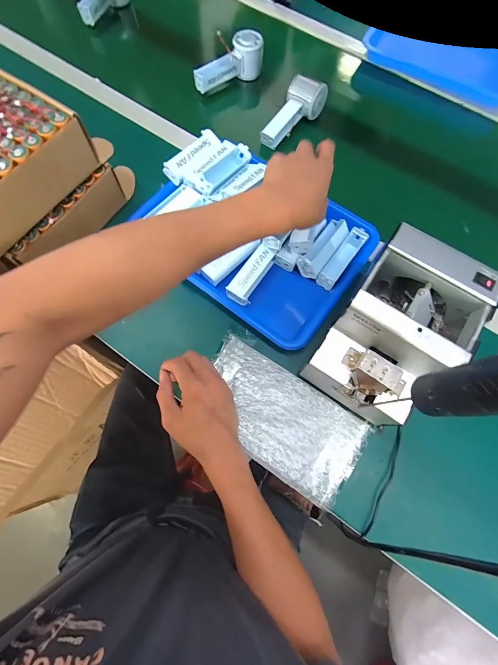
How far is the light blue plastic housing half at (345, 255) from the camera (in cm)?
46.4
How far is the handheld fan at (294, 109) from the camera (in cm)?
56.6
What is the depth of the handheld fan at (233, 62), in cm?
59.5
